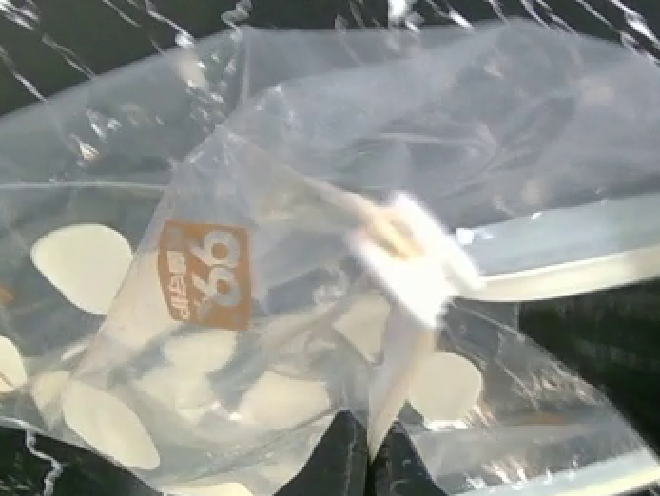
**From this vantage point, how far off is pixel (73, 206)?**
~33.5 cm

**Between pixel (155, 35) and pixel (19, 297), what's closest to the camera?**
pixel (19, 297)

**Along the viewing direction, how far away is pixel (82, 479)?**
~31.6 cm

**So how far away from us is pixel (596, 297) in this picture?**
~15.3 cm

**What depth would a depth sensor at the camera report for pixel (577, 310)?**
~15.6 cm

